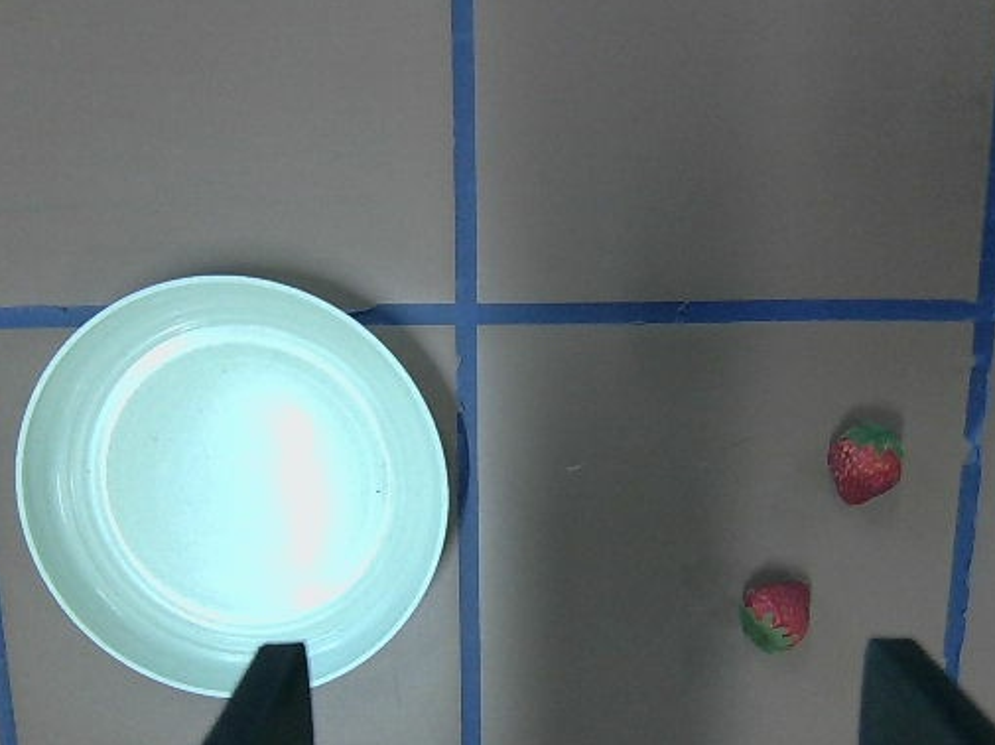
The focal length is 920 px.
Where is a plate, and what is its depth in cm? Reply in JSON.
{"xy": [233, 489], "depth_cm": 43.6}
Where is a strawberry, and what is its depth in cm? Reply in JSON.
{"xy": [863, 458], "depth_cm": 40.5}
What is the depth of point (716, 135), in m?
0.405
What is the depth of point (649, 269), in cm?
41.8
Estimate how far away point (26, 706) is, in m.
0.466
